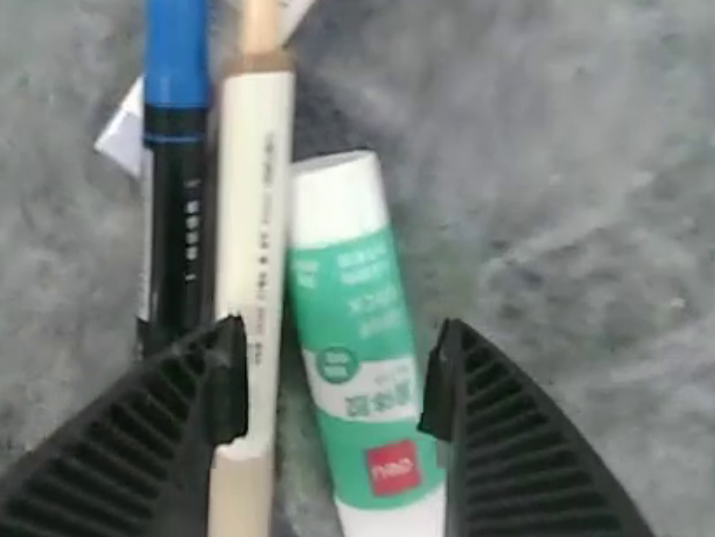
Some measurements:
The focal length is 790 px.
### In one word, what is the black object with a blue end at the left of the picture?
Pen

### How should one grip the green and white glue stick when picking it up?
Gently, around its middle.

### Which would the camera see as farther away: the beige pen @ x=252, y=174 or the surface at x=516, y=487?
The beige pen @ x=252, y=174

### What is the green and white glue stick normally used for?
It is normally used for sticking paper and similar light materials together.

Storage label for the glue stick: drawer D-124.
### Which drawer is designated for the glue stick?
The glue stick is designated for drawer D-124.

